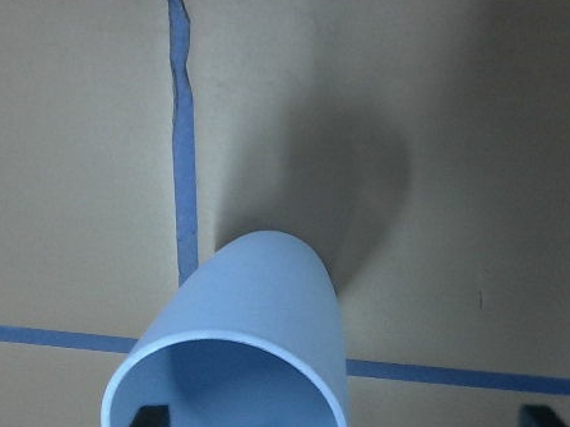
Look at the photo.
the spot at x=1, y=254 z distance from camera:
0.296 m
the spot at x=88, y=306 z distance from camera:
0.302 m
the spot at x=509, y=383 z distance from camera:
0.290 m
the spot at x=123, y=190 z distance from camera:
0.275 m
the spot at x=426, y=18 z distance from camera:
0.230 m
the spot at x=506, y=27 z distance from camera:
0.227 m
